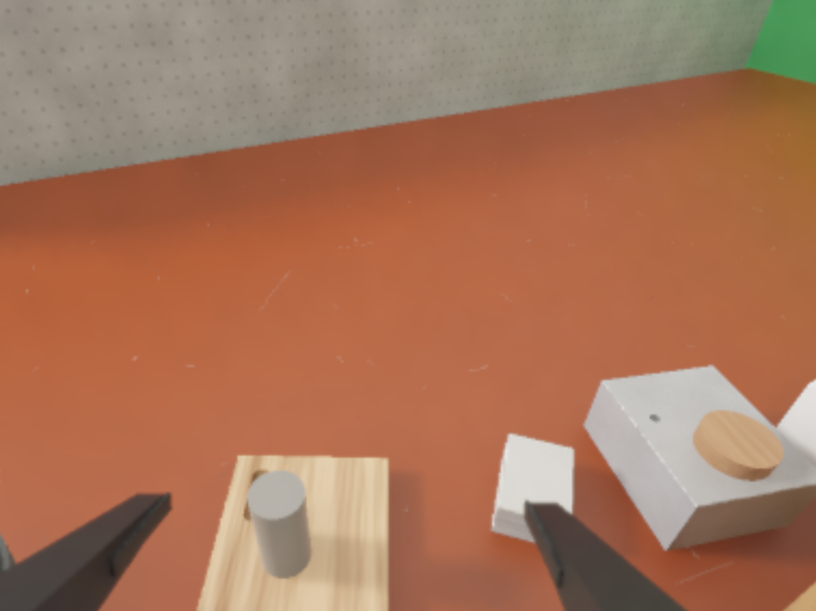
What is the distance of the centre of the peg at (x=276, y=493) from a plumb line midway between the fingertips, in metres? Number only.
0.050

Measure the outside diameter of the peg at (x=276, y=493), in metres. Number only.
0.021

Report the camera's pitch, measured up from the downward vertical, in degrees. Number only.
54

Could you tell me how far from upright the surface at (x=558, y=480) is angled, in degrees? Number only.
90

